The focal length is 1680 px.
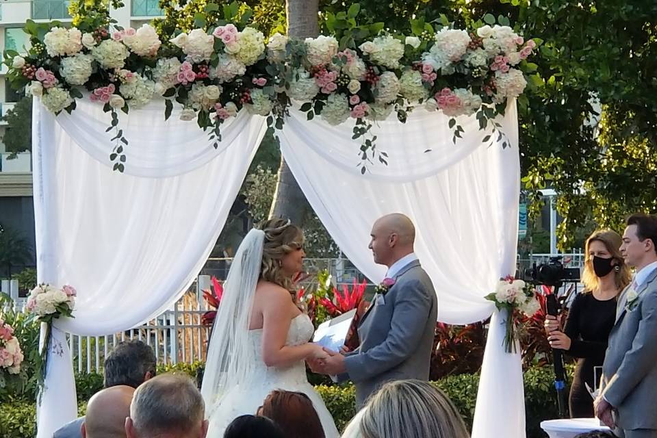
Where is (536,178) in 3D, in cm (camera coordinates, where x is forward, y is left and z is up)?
(2109, -260, 50)

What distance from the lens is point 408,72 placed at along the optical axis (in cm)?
1070

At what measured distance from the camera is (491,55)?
1071cm

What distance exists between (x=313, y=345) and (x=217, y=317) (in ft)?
1.93

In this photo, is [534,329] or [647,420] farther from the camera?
[534,329]

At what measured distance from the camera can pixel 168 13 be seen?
25136mm

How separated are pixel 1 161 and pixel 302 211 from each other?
54.2 m

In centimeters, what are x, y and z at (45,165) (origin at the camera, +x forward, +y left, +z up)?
(1053, 177, 33)

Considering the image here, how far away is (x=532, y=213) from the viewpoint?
23724mm

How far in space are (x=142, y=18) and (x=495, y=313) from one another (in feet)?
194

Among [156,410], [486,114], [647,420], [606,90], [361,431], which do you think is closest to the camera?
[361,431]

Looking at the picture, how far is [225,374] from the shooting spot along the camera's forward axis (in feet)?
31.7

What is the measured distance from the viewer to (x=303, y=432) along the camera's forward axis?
5914 mm

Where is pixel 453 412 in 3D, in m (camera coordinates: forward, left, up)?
(4.34, -0.32, -0.50)

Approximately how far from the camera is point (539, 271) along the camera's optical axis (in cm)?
1082

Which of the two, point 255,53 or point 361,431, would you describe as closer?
point 361,431

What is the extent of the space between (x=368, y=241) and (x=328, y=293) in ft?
21.6

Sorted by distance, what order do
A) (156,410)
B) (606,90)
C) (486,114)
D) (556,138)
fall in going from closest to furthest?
(156,410) → (486,114) → (606,90) → (556,138)

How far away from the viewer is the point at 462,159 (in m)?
11.4

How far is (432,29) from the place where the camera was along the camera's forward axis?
11.2m

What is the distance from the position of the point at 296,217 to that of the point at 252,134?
5.57m

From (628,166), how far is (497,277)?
415 inches
